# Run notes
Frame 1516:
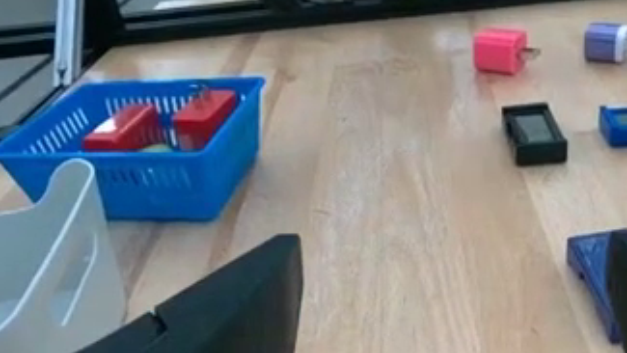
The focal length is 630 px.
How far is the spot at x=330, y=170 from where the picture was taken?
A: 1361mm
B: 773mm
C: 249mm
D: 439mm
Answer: D
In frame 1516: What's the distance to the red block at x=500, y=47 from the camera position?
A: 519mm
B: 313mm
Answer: A
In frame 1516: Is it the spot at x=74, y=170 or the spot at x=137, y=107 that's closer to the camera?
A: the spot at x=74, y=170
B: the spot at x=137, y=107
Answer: A
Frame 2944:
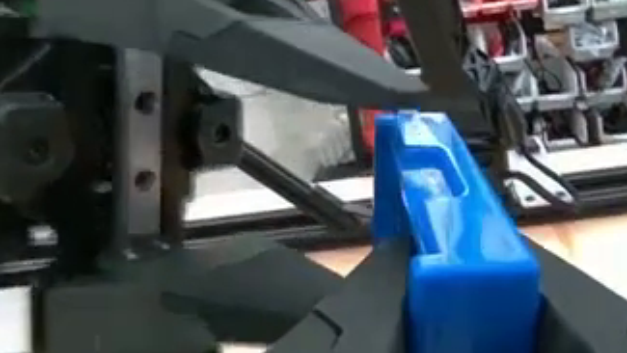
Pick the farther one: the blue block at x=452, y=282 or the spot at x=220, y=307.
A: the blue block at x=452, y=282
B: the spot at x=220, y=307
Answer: B
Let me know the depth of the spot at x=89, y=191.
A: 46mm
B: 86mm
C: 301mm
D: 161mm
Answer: D
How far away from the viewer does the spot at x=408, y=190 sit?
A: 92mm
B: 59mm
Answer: A
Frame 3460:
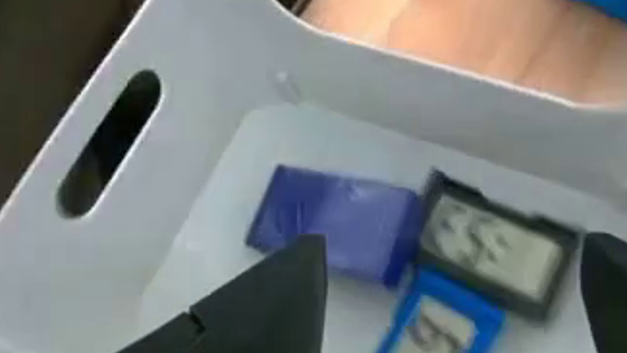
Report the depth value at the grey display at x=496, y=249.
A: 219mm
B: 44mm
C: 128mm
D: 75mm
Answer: A
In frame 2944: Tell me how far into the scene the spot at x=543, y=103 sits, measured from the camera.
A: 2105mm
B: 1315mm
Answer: A
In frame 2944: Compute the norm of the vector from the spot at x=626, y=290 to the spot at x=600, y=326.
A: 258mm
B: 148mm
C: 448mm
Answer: C
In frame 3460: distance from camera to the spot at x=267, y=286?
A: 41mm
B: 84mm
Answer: B
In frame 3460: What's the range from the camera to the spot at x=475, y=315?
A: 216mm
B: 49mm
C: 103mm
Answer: A
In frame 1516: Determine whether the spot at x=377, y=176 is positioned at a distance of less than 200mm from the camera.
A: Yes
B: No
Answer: B
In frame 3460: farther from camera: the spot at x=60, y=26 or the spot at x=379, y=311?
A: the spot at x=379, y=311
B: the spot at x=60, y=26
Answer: B
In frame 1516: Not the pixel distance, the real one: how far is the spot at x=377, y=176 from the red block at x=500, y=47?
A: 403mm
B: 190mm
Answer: B
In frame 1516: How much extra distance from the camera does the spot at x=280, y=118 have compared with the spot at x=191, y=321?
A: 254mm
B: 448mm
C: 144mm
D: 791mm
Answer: B
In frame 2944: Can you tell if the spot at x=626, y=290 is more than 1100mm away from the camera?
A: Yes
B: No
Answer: B
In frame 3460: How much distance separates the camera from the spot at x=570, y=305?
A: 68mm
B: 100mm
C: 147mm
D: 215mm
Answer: D
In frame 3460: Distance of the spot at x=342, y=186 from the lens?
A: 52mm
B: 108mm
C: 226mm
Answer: C
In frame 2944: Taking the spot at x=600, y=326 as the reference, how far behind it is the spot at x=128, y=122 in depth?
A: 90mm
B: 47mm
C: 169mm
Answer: A
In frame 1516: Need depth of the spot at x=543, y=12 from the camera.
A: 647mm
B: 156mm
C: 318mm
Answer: A
